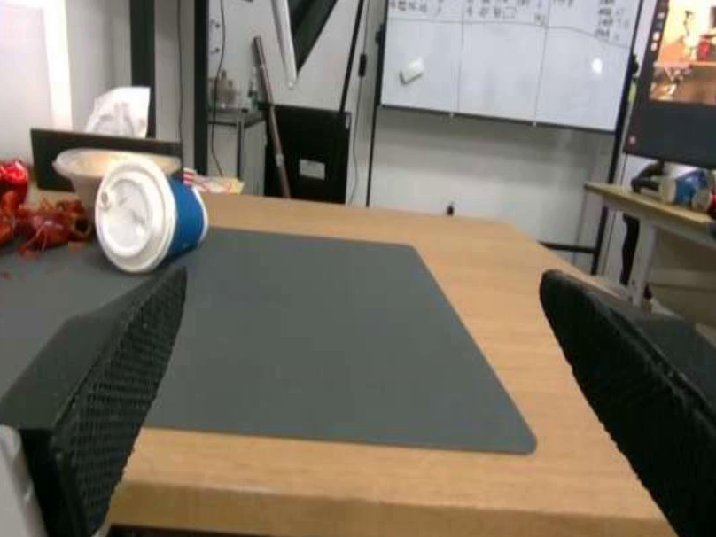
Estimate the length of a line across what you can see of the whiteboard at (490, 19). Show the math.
Actual size ≈ 143.5 cm
Endpoints: (388, 7), (632, 37)
Size in pixels = √((632 − 388)² + (37 − 7)²) = 246 px
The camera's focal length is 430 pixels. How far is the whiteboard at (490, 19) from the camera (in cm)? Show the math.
Depth = focal length × actual size / size in pixels = 430 × 143.5 / 246 = 250.8 cm
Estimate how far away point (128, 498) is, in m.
0.22
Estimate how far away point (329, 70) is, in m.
2.75
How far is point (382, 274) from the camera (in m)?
0.52
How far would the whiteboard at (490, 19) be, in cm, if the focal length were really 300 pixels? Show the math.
Depth = focal length × actual size / size in pixels = 300 × 143.5 / 246 = 175.0 cm
